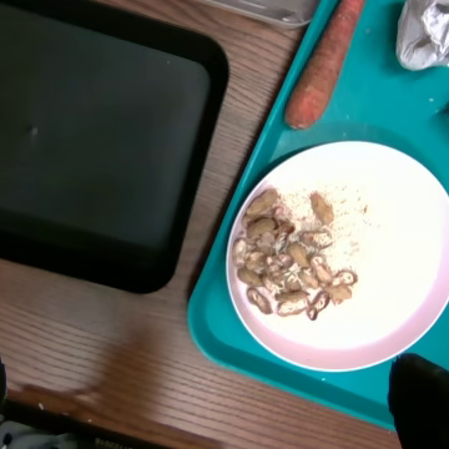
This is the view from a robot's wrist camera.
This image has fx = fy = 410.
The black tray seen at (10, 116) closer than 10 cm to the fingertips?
no

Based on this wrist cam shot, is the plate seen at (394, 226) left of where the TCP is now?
no

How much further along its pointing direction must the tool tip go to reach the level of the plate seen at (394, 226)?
8.8 in

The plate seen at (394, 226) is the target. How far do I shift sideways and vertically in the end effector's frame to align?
right: 6.3 in and down: 2.8 in

